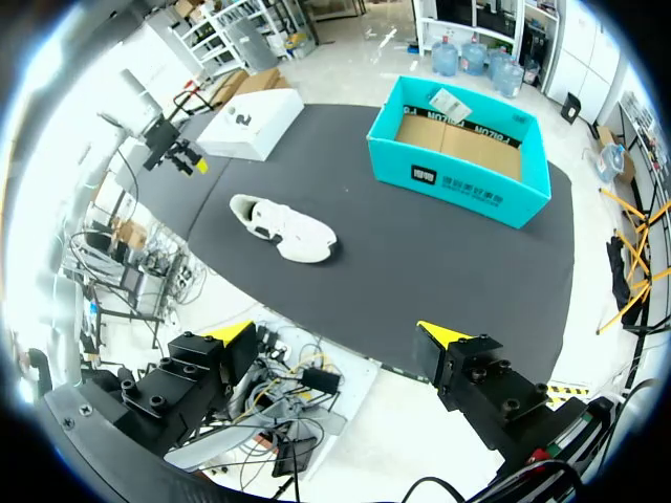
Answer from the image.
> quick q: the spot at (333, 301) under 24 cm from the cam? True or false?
False
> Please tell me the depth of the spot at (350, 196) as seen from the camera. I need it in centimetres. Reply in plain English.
The spot at (350, 196) appears at a camera distance of 55.9 cm.
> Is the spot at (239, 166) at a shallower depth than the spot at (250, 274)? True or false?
False
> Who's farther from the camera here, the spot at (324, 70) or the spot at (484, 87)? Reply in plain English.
In terms of distance to the camera, between the spot at (324, 70) and the spot at (484, 87) the larger belongs to the spot at (324, 70).
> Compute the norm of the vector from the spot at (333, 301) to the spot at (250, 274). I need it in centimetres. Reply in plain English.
Between the spot at (333, 301) and the spot at (250, 274), the distance is 24.7 cm.
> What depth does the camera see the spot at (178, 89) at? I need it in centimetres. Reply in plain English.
The depth of the spot at (178, 89) is 302.5 cm.
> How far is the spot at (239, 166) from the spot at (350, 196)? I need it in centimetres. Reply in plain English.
Straight-line distance, the spot at (239, 166) to the spot at (350, 196): 45.7 cm.
